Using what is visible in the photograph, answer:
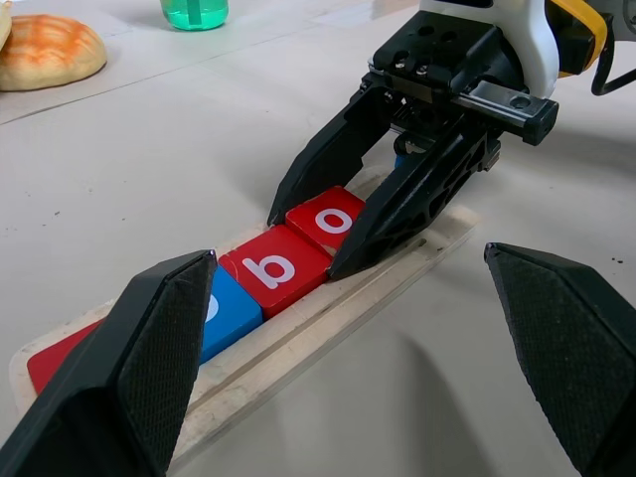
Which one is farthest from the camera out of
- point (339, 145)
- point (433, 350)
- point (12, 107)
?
point (12, 107)

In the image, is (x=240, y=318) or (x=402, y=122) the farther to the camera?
(x=402, y=122)

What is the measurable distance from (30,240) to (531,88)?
0.23 m

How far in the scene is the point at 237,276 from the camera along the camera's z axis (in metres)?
0.15

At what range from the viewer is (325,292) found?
0.15 m

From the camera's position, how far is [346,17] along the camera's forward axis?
481 millimetres

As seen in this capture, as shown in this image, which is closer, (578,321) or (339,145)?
(578,321)

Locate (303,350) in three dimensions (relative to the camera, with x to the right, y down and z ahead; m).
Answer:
(-0.006, 0.039, 0.139)

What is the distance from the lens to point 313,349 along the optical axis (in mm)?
139

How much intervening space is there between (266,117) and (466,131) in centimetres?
16.0

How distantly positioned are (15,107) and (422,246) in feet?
1.00

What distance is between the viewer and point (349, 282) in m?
0.16

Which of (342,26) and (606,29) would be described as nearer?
(606,29)

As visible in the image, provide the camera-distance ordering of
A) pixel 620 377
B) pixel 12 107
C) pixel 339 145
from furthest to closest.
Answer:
pixel 12 107 > pixel 339 145 > pixel 620 377

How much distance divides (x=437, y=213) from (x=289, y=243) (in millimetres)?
63

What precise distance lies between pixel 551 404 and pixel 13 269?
199 millimetres

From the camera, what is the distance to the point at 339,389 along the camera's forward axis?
132mm

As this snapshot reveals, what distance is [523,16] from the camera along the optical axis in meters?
0.14

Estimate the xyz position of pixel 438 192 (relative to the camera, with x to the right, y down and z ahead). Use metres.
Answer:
(0.045, -0.018, 0.149)

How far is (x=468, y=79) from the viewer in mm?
143

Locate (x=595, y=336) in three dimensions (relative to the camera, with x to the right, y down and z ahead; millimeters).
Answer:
(46, 16, 64)

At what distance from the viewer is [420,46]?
154mm

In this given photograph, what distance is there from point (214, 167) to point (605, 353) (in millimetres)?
205
